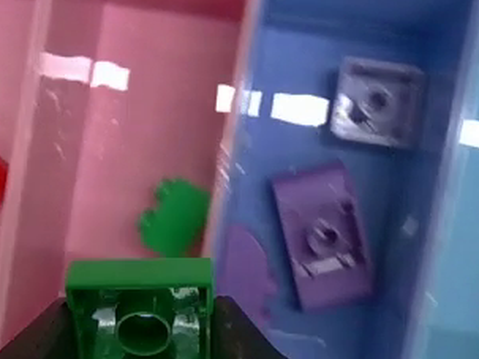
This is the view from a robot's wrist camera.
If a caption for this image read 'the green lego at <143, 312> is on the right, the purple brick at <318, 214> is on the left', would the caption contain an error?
yes
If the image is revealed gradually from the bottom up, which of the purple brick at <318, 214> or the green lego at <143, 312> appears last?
the purple brick
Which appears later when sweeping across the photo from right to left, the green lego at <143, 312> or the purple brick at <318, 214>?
the green lego
